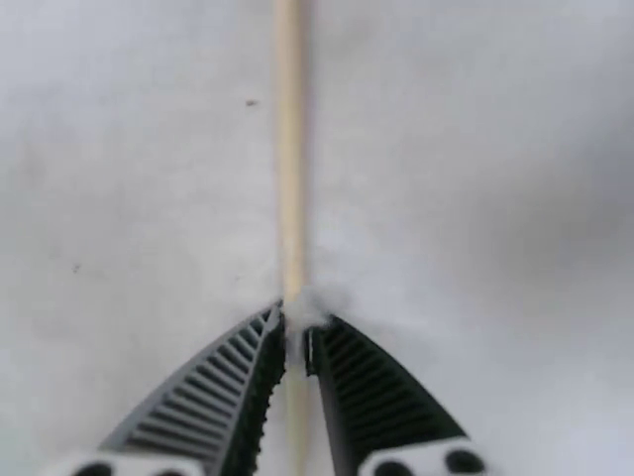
[INFO] extra depth of the spot at <105, 232> over the spot at <175, 416>: 1.0 inches
[INFO] viewer distance to the matt white table at <494, 149>: 4.3 inches
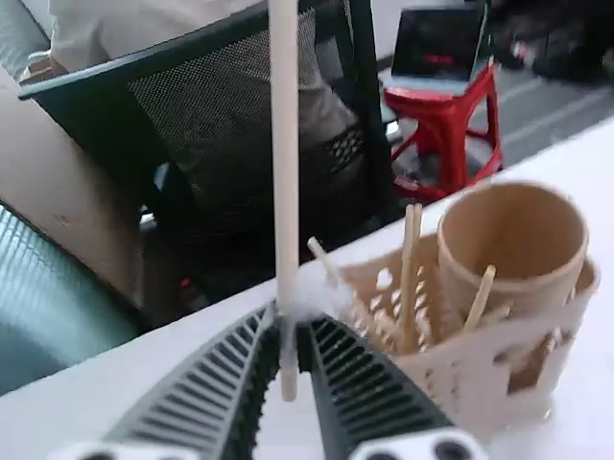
[INFO] extra depth of the spot at <569, 153> over the spot at <82, 416>: 4.8 inches
[INFO] viewer distance to the spot at <611, 388>: 12.3 inches
